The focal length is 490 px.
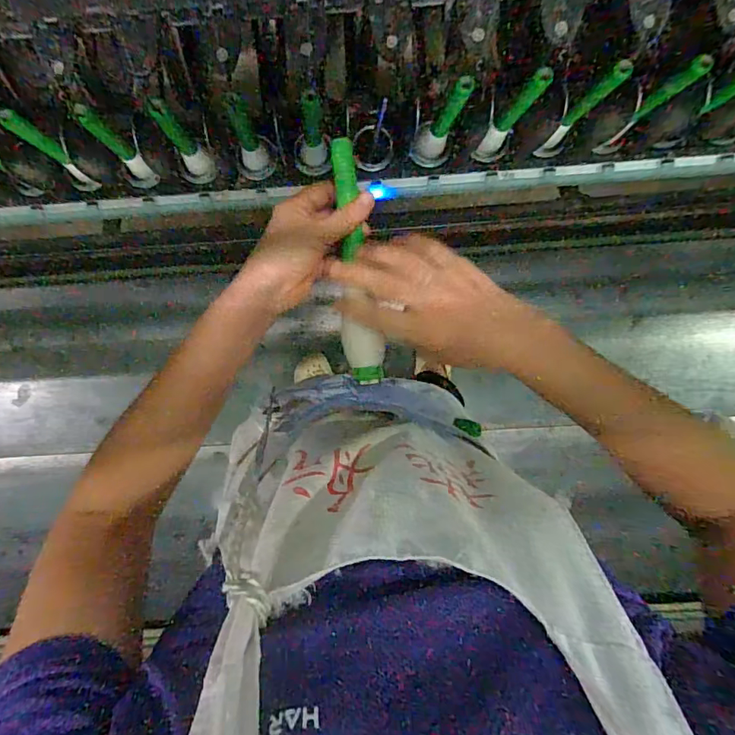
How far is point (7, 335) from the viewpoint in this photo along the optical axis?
1165 mm

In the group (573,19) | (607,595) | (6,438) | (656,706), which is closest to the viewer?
(656,706)

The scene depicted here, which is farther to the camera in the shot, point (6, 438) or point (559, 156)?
point (6, 438)

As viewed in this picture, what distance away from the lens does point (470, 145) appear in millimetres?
583

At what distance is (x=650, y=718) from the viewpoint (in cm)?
21.2

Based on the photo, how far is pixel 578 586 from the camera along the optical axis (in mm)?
269

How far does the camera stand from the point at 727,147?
600 millimetres

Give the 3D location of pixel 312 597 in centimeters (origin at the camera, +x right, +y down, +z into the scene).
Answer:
(-3.0, 11.5, 24.8)

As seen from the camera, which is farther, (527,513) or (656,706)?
(527,513)

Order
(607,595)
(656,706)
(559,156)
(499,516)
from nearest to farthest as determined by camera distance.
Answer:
(656,706) → (607,595) → (499,516) → (559,156)

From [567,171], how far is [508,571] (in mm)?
512

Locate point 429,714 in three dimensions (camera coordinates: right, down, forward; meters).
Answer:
(0.025, 0.151, 0.224)

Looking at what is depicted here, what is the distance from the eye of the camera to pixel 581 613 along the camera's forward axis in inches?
9.98

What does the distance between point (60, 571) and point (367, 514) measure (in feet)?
0.629

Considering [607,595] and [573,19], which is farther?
[573,19]

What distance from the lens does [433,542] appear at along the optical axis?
0.267 metres

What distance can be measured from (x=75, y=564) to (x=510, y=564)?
0.839 feet

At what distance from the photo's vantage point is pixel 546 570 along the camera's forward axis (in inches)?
10.72

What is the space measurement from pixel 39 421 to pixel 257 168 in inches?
45.43

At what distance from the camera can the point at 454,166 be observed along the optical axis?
602 millimetres

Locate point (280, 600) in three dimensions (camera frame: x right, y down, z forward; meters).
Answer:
(-0.045, 0.116, 0.245)

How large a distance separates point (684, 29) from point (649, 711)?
506 millimetres

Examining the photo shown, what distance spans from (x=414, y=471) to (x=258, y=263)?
0.187 m
